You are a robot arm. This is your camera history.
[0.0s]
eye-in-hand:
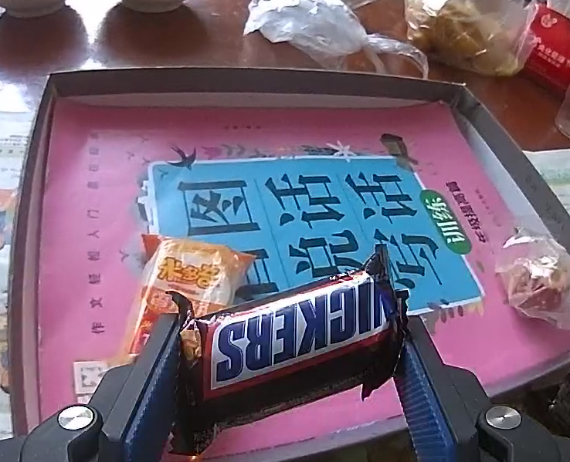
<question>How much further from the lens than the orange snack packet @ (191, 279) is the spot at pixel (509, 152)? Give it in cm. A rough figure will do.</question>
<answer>By about 12 centimeters.</answer>
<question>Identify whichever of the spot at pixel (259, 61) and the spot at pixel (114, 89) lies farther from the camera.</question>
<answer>The spot at pixel (259, 61) sits farther back.</answer>
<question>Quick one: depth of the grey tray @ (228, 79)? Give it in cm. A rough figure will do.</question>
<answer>The depth is 29 centimeters.</answer>
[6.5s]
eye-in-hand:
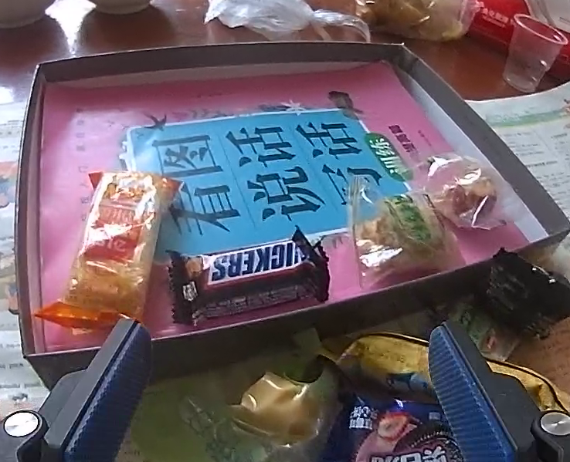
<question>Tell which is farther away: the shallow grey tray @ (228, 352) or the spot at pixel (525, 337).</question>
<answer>Farther: the spot at pixel (525, 337)</answer>
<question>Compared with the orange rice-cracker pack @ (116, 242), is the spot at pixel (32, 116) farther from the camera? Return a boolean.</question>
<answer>true</answer>
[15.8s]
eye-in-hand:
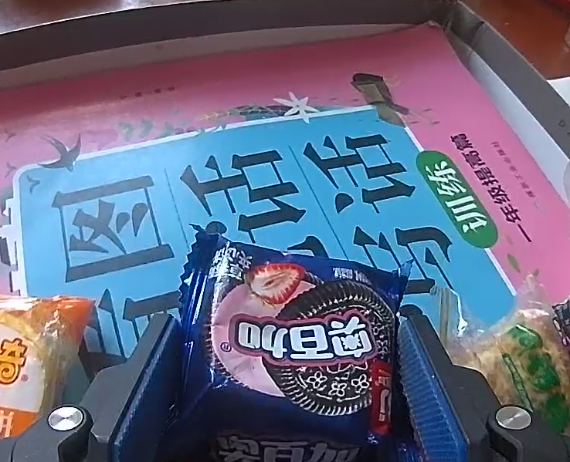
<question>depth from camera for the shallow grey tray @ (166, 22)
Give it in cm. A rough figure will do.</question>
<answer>I'd estimate 20 centimeters.</answer>
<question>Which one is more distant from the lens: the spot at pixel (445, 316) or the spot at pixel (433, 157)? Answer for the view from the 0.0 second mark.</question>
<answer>The spot at pixel (433, 157) is further away.</answer>
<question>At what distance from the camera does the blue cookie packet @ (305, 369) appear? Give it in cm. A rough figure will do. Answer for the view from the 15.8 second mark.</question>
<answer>11 centimeters, roughly.</answer>
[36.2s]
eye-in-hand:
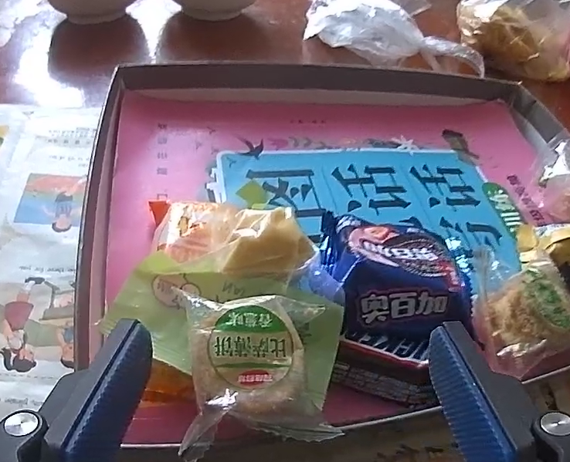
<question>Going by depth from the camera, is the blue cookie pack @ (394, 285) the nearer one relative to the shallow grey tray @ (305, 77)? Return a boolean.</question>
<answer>true</answer>
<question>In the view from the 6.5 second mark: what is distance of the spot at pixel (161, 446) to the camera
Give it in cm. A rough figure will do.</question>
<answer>18 centimeters.</answer>
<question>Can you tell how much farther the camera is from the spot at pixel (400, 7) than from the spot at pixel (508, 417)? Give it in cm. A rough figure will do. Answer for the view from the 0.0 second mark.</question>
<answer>by 49 centimeters</answer>
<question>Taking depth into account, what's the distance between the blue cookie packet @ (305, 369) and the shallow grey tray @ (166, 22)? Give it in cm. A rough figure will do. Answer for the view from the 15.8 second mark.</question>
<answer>About 17 centimeters.</answer>
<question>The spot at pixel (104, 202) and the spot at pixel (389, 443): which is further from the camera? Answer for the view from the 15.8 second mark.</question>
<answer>I'd go with the spot at pixel (104, 202).</answer>
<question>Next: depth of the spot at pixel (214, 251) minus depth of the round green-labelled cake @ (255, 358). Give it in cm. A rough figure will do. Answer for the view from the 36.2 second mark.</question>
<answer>Around 4 centimeters deeper.</answer>
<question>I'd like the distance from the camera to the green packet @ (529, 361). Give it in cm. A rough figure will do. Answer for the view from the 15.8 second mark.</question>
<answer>Depth: 12 centimeters.</answer>
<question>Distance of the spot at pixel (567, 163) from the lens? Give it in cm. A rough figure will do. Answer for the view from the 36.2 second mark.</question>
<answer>Around 25 centimeters.</answer>
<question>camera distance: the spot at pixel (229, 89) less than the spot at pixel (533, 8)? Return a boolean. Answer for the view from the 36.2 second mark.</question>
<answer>true</answer>
